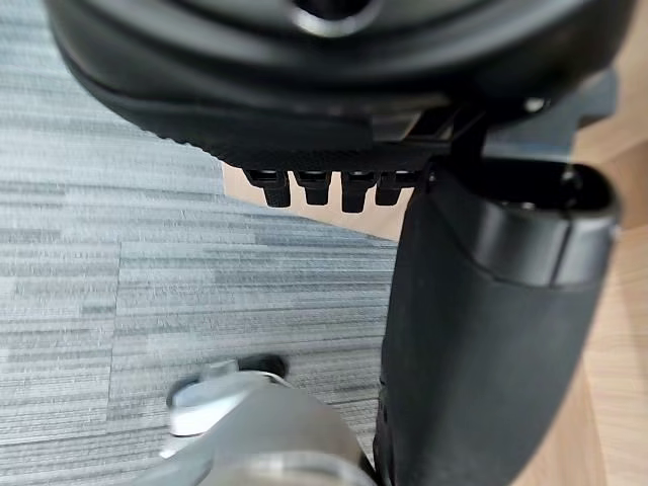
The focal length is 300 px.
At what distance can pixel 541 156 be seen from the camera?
0.174 ft

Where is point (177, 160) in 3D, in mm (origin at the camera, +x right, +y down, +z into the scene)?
(-325, -195, 622)

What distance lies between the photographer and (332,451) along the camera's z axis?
80mm

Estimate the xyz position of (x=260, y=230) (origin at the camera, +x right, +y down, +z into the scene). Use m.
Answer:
(-0.161, -0.056, 0.637)

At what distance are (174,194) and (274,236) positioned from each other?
0.684 ft

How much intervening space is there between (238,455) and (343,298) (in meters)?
0.585

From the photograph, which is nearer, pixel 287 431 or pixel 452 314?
pixel 452 314

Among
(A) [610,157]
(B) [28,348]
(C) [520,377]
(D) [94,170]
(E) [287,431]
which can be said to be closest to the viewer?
(C) [520,377]

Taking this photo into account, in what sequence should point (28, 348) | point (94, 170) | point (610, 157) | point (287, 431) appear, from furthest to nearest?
1. point (94, 170)
2. point (28, 348)
3. point (610, 157)
4. point (287, 431)

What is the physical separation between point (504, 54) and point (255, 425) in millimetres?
101

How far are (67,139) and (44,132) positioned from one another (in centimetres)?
4.1

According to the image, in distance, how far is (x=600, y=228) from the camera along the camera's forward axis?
4.4cm

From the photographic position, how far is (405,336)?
2.46 inches

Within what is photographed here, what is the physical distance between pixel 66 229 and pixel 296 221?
0.408 m

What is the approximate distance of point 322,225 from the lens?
681mm

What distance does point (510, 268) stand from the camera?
4.6 cm

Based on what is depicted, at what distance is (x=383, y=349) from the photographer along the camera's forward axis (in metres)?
0.076

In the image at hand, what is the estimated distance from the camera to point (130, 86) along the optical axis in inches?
1.95

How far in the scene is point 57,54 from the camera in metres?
0.603

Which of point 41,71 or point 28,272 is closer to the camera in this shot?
point 28,272

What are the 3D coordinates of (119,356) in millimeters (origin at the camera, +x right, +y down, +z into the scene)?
(-366, 168, 514)

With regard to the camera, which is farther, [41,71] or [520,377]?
[41,71]

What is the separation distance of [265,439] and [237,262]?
0.560 m
